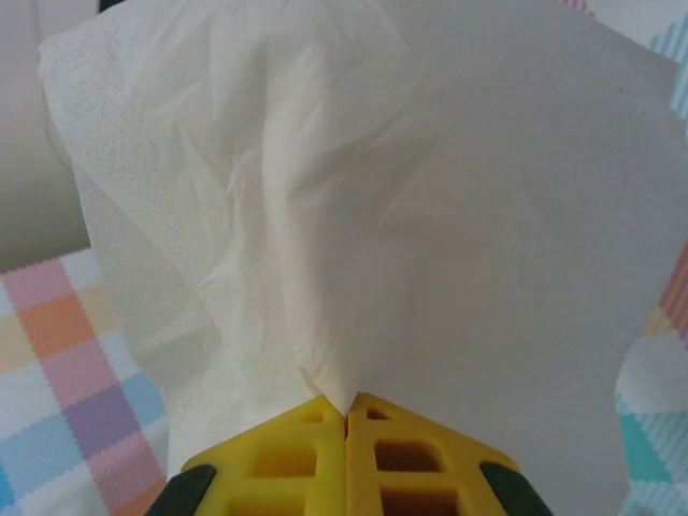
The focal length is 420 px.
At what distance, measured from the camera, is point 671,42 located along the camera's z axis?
36.3cm

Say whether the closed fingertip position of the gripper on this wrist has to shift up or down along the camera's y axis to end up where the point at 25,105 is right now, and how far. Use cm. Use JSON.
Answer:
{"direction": "up", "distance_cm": 67.5}

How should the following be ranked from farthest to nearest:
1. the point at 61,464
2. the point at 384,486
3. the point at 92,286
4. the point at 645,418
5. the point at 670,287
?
1. the point at 92,286
2. the point at 61,464
3. the point at 645,418
4. the point at 670,287
5. the point at 384,486

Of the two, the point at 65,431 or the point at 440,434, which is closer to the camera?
the point at 440,434

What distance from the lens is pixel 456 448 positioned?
66 mm

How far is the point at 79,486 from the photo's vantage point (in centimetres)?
62.9

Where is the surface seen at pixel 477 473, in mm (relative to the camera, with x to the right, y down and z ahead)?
(20, 30, 59)

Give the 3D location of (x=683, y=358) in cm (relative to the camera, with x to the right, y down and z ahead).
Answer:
(35.8, 10.3, 43.5)

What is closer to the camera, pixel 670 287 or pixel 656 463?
pixel 670 287

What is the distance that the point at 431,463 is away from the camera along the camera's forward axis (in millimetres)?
71

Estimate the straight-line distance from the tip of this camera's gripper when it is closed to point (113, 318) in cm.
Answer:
75.9

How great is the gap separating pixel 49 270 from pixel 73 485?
34.5 cm

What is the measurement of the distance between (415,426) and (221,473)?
0.108 ft

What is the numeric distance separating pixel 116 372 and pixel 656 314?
769 millimetres

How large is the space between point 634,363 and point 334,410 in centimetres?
52.3

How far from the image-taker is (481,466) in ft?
0.201

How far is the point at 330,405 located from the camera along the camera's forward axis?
8.3 cm

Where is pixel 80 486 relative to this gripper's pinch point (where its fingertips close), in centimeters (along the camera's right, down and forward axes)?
(-39.1, 30.7, 53.7)

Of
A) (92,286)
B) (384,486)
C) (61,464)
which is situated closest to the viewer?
(384,486)

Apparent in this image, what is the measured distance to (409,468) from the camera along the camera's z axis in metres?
0.072

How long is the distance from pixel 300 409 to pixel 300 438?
11 mm

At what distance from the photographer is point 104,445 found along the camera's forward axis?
663 millimetres

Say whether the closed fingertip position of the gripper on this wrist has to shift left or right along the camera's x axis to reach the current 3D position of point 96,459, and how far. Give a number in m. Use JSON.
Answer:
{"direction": "left", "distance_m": 0.379}

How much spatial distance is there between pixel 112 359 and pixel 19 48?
1452mm

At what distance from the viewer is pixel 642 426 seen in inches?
19.25

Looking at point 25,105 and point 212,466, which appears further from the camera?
point 25,105

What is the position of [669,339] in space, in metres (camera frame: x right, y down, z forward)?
(0.346, 0.084, 0.439)
